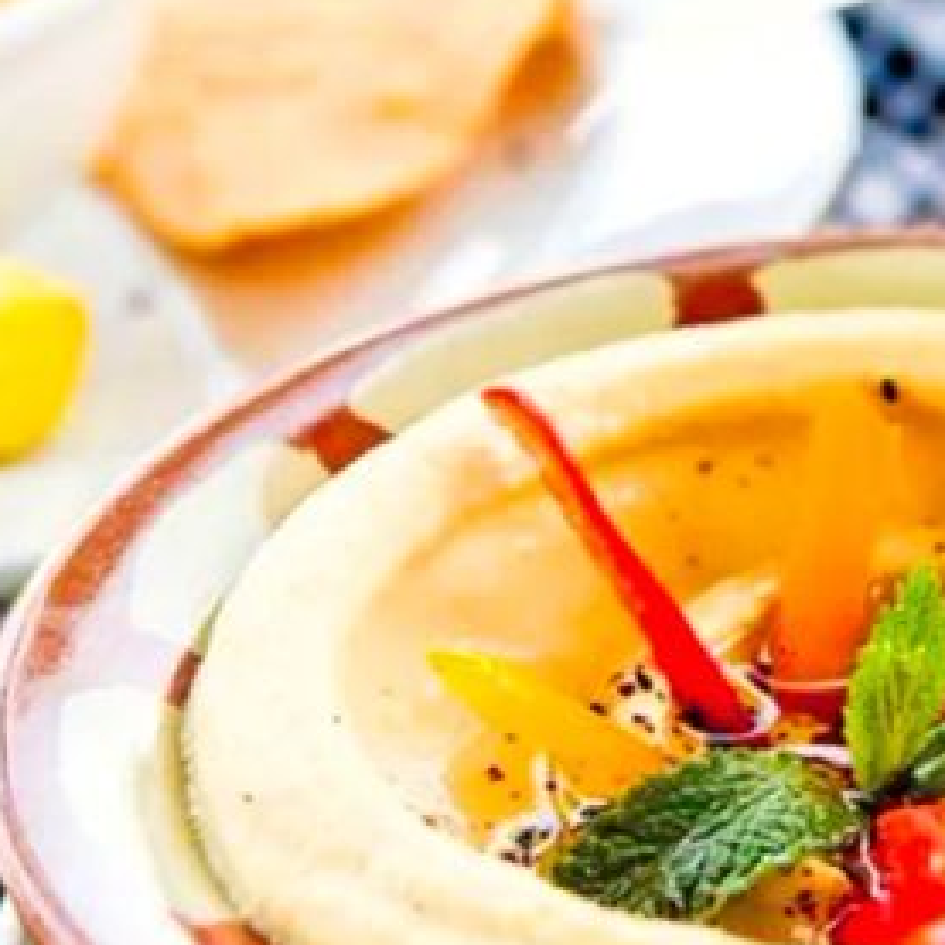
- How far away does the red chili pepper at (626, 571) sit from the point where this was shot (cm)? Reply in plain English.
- Seen from the camera, the red chili pepper at (626, 571) lies at a depth of 44.4 centimeters.
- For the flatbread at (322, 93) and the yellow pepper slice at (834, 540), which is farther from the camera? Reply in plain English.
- Of the flatbread at (322, 93) and the yellow pepper slice at (834, 540), the more distant from the viewpoint is the flatbread.
